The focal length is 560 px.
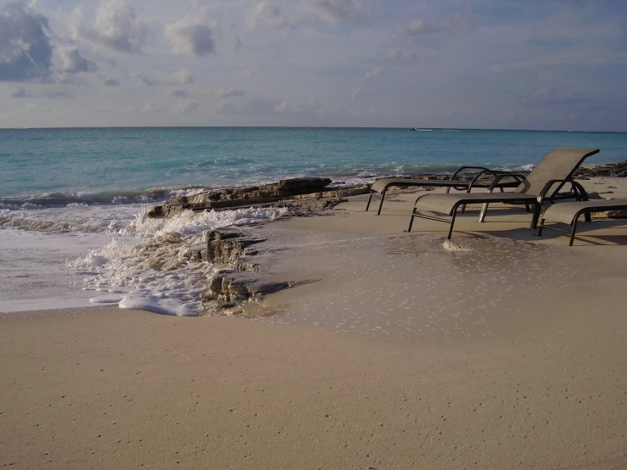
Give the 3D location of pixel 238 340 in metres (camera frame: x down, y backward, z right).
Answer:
(0.71, -3.74, -0.50)

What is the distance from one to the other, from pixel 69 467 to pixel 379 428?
1.35 meters

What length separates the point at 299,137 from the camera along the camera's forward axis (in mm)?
63969

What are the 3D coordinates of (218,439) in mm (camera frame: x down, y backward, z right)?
(918, -2504, -428)

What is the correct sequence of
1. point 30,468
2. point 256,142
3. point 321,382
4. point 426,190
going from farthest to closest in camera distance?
point 256,142 → point 426,190 → point 321,382 → point 30,468

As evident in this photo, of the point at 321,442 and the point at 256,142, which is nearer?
the point at 321,442

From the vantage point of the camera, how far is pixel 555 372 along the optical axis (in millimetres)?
3057

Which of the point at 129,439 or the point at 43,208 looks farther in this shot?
the point at 43,208

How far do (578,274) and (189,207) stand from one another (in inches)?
294

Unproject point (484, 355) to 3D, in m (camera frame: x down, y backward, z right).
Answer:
(0.71, -3.28, 1.01)

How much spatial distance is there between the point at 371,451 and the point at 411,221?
15.4ft

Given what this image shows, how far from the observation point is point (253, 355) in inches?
136

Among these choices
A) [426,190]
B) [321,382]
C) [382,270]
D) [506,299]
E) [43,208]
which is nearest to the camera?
[321,382]

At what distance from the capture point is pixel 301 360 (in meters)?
3.33

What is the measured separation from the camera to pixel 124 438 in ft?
8.31

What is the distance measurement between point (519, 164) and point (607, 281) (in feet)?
86.6

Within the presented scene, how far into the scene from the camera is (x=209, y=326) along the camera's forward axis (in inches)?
162

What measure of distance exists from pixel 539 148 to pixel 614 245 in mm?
43346

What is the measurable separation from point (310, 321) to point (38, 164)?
2738 centimetres

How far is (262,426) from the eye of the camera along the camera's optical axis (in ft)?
8.54

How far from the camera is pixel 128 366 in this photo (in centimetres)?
336

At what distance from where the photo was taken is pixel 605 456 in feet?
7.61

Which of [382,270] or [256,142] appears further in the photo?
[256,142]
